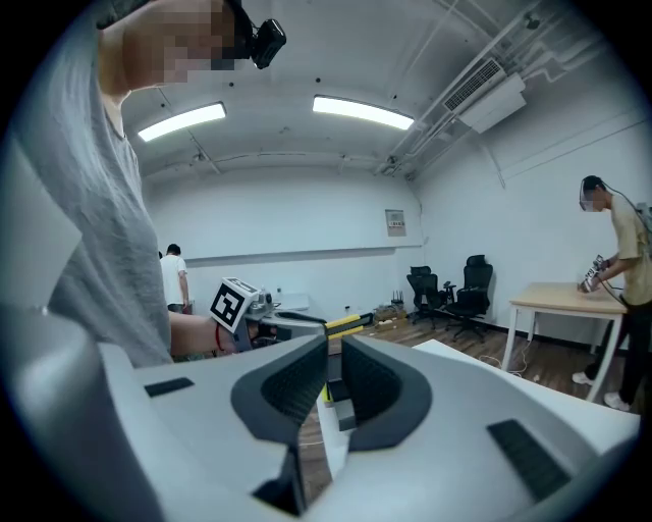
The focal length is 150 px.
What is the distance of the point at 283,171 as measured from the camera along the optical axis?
2355 mm

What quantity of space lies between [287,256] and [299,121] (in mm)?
1971

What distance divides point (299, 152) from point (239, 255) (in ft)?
5.869

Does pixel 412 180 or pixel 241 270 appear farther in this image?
pixel 412 180

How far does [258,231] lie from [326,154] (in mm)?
1593

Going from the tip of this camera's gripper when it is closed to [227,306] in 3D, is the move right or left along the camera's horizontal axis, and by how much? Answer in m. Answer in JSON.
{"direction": "left", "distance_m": 0.135}

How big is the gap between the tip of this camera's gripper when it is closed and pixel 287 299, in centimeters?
199.1

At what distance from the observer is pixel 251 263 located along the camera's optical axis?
2254 mm

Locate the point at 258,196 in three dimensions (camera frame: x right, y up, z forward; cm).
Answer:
(-115.0, 101.6, 226.5)

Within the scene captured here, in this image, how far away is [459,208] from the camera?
1929 millimetres

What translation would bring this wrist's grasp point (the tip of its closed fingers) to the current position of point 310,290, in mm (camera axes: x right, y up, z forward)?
(-298, -439, 2301)

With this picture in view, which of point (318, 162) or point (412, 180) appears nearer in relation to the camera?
point (318, 162)

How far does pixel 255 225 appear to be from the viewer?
7.359 feet

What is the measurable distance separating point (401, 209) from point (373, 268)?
1.288 meters

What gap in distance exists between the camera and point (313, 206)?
7.951 feet

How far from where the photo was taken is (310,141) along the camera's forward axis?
2.035 meters

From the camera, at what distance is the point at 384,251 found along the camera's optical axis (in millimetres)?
2649

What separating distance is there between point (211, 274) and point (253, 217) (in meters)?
1.148

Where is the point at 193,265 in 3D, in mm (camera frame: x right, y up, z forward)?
(-2253, -108, 2061)

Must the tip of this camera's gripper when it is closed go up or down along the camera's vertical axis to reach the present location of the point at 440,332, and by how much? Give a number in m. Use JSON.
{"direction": "down", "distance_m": 1.015}

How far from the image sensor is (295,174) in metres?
2.393

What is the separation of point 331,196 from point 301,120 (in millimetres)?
1238

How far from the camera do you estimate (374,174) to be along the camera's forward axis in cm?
265.5

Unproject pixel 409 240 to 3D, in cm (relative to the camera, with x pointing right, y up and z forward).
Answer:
(150.6, 35.9, 272.1)
